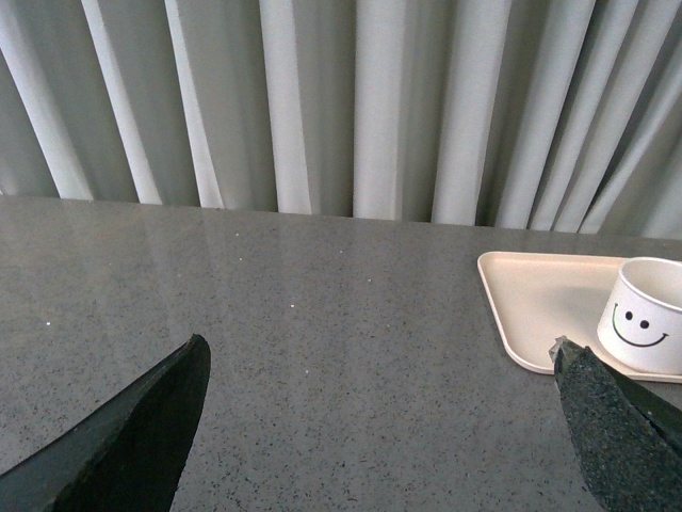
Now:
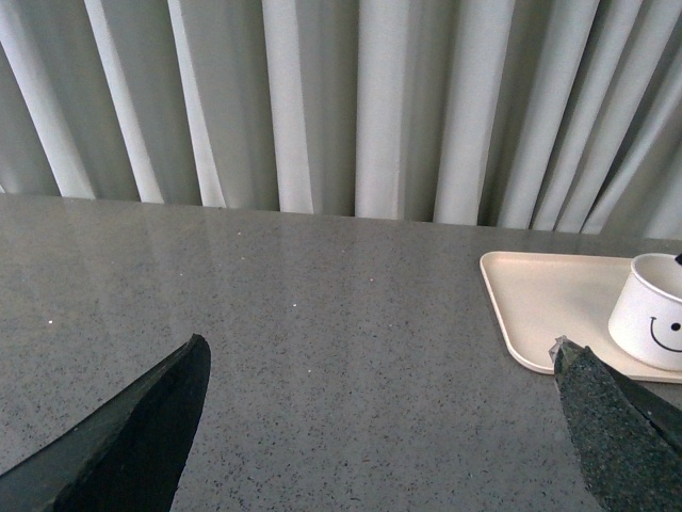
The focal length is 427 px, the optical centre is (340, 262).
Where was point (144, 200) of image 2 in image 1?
[142, 201]
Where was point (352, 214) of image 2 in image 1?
[350, 215]
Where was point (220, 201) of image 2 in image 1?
[218, 202]
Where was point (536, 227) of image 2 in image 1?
[534, 227]
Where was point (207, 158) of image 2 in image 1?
[205, 159]
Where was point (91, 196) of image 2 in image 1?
[89, 198]
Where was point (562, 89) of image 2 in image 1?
[559, 89]
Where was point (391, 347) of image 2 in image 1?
[389, 347]
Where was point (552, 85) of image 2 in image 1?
[549, 86]
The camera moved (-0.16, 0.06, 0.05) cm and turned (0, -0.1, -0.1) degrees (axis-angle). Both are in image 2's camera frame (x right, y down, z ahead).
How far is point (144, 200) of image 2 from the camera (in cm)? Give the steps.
In image 1: (142, 201)
Lens distortion: small
Without the rotation = (142, 201) rotated by (0, 0.1, 0.1) degrees = (143, 201)
Parallax in x = 143 − 144 = -1 px, too small to triangulate
Depth by eye ≈ 75.5 cm
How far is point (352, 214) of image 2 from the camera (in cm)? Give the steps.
In image 1: (350, 215)
Lens distortion: small
Without the rotation = (350, 215) rotated by (0, 0.1, 0.1) degrees = (351, 215)
Parallax in x = 351 − 352 = -1 px, too small to triangulate
Depth by eye ≈ 74.7 cm
